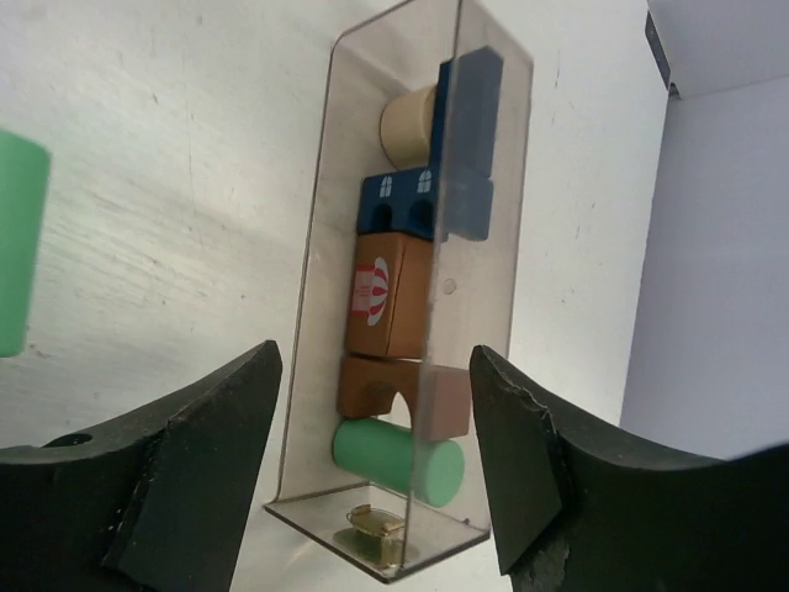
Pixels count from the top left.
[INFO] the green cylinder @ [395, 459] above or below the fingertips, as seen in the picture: Below.
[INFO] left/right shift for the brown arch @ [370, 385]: 6 mm left.
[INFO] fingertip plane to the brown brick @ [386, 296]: 66 mm.
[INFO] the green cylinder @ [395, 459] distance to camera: 220 mm.
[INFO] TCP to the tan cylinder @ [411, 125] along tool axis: 144 mm.
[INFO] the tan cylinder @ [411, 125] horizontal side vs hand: Right.
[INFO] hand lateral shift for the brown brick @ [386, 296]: 2 mm right.
